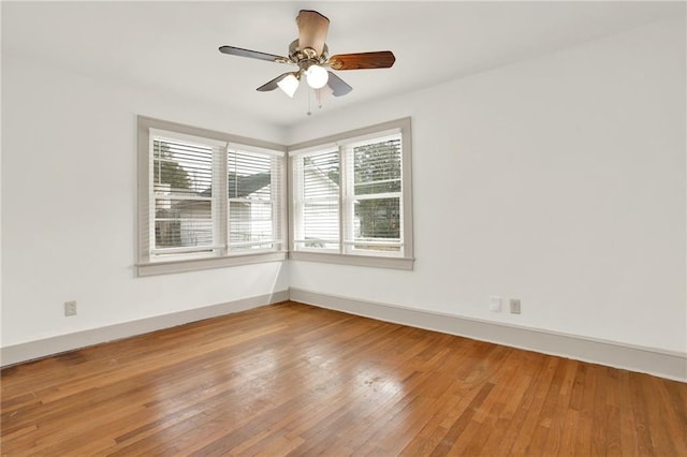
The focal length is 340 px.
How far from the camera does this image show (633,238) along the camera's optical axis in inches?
101

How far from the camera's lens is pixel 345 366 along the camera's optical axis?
2.71 metres

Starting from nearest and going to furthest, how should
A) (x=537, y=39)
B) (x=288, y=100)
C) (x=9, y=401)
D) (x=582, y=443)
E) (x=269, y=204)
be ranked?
(x=582, y=443), (x=9, y=401), (x=537, y=39), (x=288, y=100), (x=269, y=204)

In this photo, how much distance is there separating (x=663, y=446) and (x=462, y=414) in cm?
96

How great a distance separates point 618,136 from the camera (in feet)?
8.54

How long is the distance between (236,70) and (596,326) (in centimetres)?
377

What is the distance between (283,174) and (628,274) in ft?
13.3

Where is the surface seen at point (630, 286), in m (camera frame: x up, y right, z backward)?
(-0.44, 2.17, -2.58)

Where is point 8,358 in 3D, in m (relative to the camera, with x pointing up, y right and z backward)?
(-1.07, -2.75, -2.80)

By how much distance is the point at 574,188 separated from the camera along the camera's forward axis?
9.16 ft

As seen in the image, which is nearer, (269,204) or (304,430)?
(304,430)

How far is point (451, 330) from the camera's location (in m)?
3.46

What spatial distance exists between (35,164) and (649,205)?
4922mm

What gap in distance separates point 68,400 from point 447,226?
3335 mm

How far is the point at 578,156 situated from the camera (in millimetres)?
2771

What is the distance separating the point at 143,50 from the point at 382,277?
316cm

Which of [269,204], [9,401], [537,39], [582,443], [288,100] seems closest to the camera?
[582,443]

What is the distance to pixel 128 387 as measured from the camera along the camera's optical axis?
94.1 inches

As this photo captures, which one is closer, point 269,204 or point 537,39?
point 537,39

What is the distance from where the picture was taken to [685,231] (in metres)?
2.39

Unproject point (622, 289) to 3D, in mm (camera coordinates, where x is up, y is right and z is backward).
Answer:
(-463, 2128, -2607)

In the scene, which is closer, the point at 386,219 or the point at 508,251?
the point at 508,251

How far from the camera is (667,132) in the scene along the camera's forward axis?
243 cm
